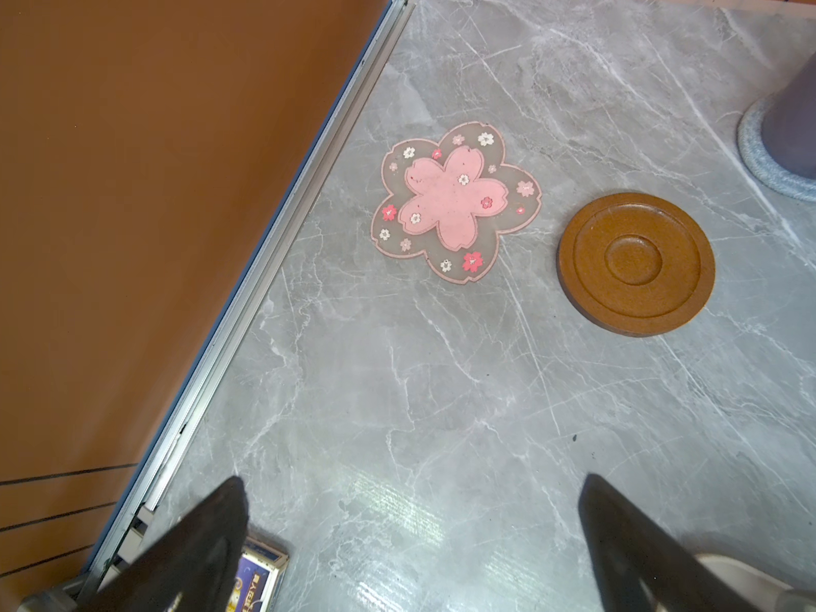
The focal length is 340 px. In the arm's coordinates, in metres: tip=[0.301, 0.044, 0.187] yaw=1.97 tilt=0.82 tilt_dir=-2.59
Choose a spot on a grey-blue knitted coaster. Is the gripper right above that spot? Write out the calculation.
Grey-blue knitted coaster: at (808, 189)
Spot straight below the gripper: (445, 455)
Gap right in the picture ≈ 0.284 m
Gap up in the picture ≈ 0.177 m
Picture right, in the arm's axes = (cos(yaw), sin(yaw)) = (cos(1.97), sin(1.97)) = (-0.389, 0.921)
Picture up, in the arm's axes = (-sin(yaw), cos(yaw)) = (-0.921, -0.389)
Move = gap right * picture right + gap up * picture up = 0.284 * (-0.389, 0.921) + 0.177 * (-0.921, -0.389) = (-0.273, 0.193) m
Target = tip + move = (0.301, 0.044) + (-0.273, 0.193) = (0.028, 0.237) m
Distance to move = sqrt((-0.273)^2 + 0.193^2) = 0.334 m
Lined up (within 0.02 m)? 0.334 >= 0.02, so no
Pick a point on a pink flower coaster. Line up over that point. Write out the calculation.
Pink flower coaster: at (461, 198)
Spot straight below the gripper: (445, 455)
Gap right in the picture ≈ 0.022 m
Gap up in the picture ≈ 0.204 m
Picture right, in the arm's axes = (cos(yaw), sin(yaw)) = (cos(1.97), sin(1.97)) = (-0.389, 0.921)
Picture up, in the arm's axes = (-sin(yaw), cos(yaw)) = (-0.921, -0.389)
Move = gap right * picture right + gap up * picture up = 0.022 * (-0.389, 0.921) + 0.204 * (-0.921, -0.389) = (-0.196, -0.059) m
Target = tip + move = (0.301, 0.044) + (-0.196, -0.059) = (0.105, -0.015) m
Distance to move = sqrt((-0.196)^2 + (-0.059)^2) = 0.205 m
Lined up before the move (within 0.02 m)? 0.205 >= 0.02, so no
